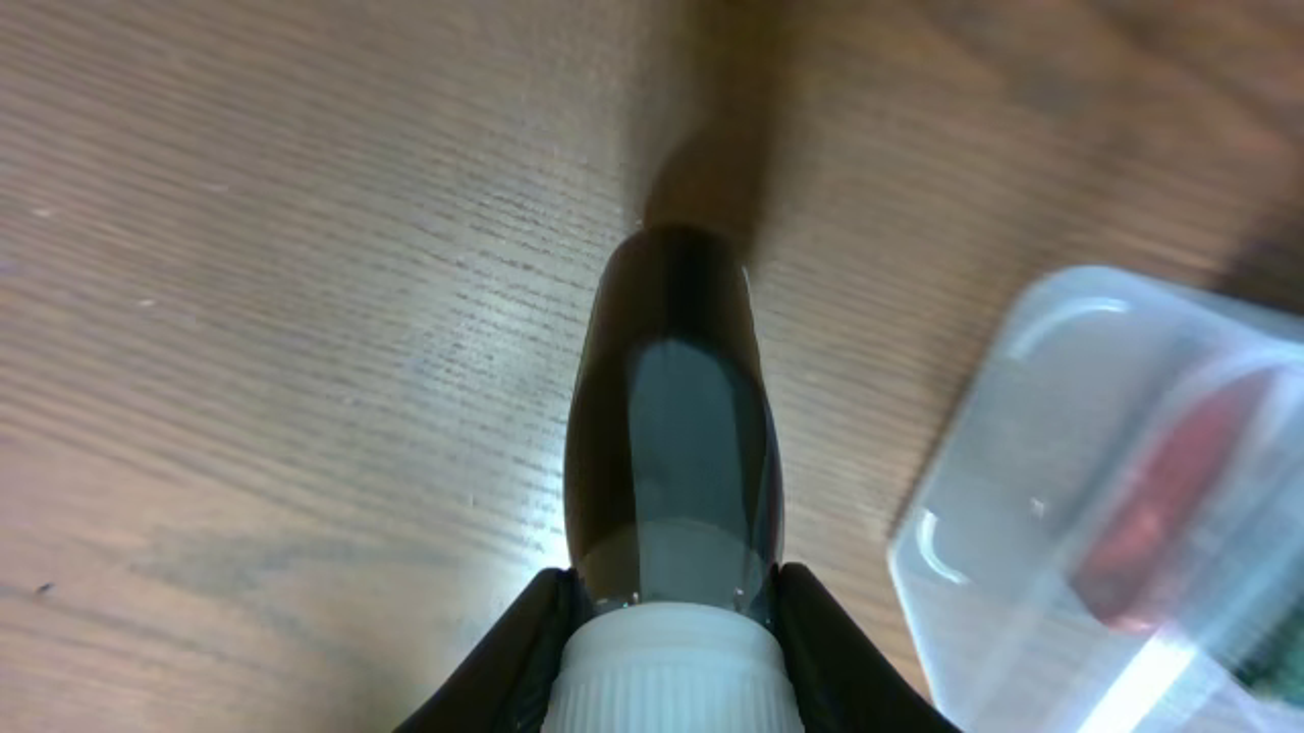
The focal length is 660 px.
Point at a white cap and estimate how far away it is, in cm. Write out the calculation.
Position in the image: (673, 664)
Edges: (561, 667), (783, 667)
Span in pixels = 783 - 561 = 222 px
Real span: about 2.6 cm
Distance = focal length * real span / span in pixels = 660 * 2.6 / 222 = 7.7 cm
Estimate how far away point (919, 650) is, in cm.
23.0
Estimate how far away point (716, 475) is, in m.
0.093
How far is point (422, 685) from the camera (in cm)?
24.5
